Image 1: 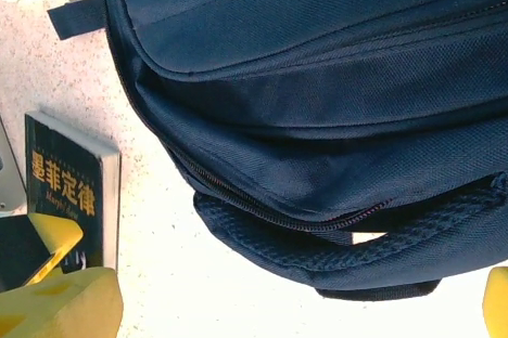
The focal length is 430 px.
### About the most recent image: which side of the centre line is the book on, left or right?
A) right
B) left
B

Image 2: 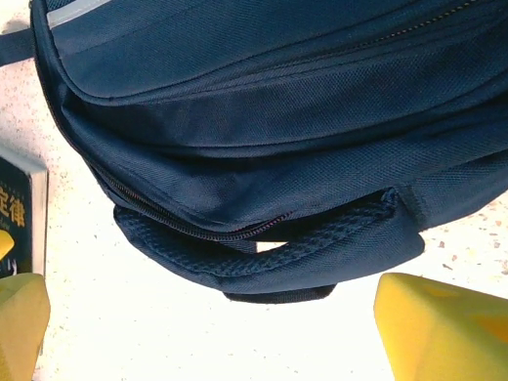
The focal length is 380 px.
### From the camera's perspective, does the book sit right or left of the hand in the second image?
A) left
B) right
A

